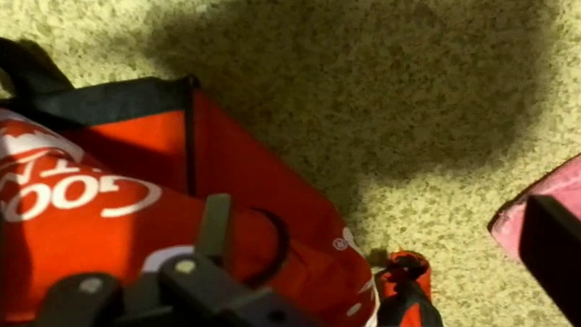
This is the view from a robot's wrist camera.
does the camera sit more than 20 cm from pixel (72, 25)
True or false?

true

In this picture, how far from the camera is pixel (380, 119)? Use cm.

37.1 cm

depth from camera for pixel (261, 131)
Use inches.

14.3 in

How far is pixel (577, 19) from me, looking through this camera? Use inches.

14.2 in

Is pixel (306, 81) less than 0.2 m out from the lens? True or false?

false

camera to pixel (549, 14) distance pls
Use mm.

357 mm

